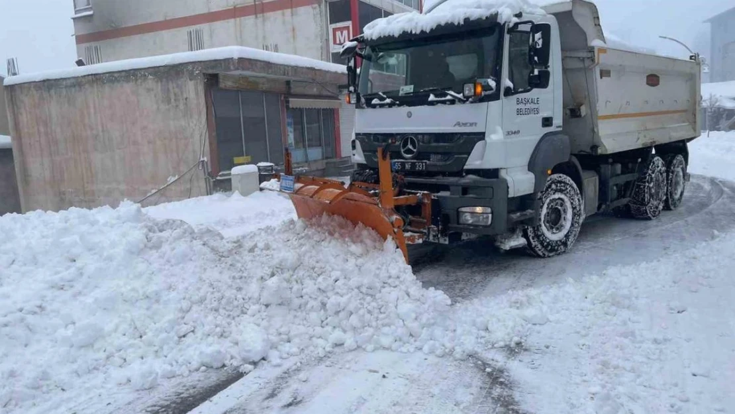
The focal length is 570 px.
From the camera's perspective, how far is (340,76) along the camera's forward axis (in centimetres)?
1822

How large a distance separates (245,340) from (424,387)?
1.53 meters

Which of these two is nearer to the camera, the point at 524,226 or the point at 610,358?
the point at 610,358

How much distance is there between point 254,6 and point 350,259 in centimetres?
2288

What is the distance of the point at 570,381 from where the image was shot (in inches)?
158

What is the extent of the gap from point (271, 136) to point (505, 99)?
11.8 metres

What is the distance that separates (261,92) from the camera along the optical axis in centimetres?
1664

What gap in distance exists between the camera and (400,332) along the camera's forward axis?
4812mm

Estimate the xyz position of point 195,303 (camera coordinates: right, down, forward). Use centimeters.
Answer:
(-153, 86, 505)

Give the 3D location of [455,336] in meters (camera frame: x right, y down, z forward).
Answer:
(0.74, 1.10, 4.81)

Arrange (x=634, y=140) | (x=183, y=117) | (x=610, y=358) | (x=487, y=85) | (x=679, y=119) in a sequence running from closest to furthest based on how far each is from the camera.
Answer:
1. (x=610, y=358)
2. (x=487, y=85)
3. (x=634, y=140)
4. (x=679, y=119)
5. (x=183, y=117)

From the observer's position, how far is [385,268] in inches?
219

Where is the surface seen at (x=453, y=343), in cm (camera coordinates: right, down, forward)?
(72, 113, 469)

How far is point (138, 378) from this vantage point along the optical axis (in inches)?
162

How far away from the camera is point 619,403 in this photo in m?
3.66

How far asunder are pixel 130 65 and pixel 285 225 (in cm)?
1048

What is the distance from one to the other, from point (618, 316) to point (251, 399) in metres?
3.28

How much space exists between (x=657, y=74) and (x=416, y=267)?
6.17 m

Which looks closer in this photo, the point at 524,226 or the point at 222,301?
the point at 222,301

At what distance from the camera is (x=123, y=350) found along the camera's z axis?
439 centimetres

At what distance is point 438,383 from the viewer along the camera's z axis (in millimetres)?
4094

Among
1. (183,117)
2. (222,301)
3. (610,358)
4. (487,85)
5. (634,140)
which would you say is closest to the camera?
(610,358)

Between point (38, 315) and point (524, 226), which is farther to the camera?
point (524, 226)
